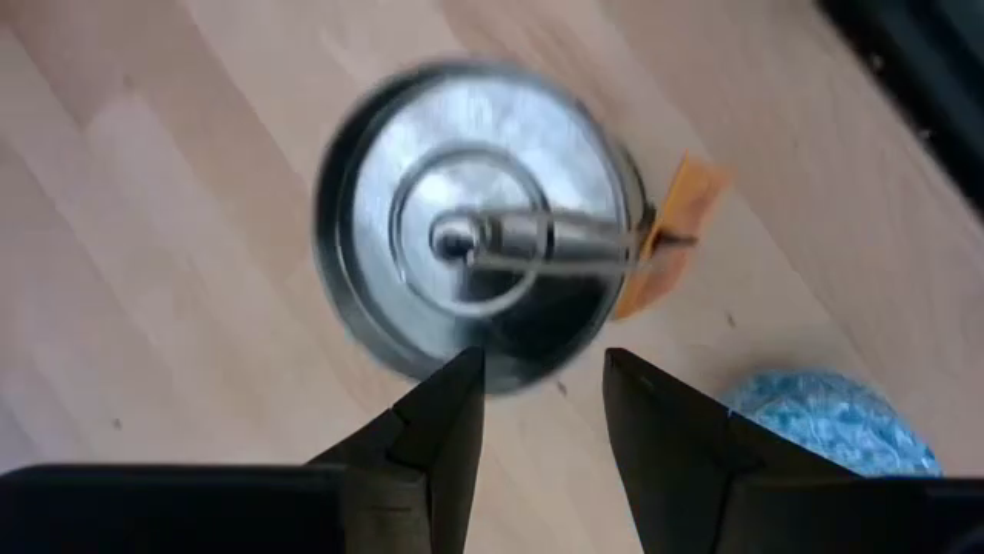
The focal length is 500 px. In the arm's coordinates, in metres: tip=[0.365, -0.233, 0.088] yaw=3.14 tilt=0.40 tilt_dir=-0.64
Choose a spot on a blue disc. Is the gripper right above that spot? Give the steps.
Blue disc: pixel (831, 423)
Spot straight below the gripper: (598, 304)
Error right in the image ≈ 0.071 m
Error up in the image ≈ -0.025 m
Image right, in the arm's axes = (cos(yaw), sin(yaw)) = (cos(3.14), sin(3.14)) = (-1.000, 0.002)
Image up, in the arm's axes = (-sin(yaw), cos(yaw)) = (-0.002, -1.000)
Move = error right · image right + error up · image up = 0.071 · (-1.000, 0.002) + (-0.025) · (-0.002, -1.000) = (-0.071, 0.025) m
Target = tip + move = (0.365, -0.233) + (-0.071, 0.025) = (0.294, -0.208) m
Length of the move = √((-0.071)² + 0.025²) = 0.075 m
Lined up (within 0.02 m)? 0.075 ≥ 0.02, so no
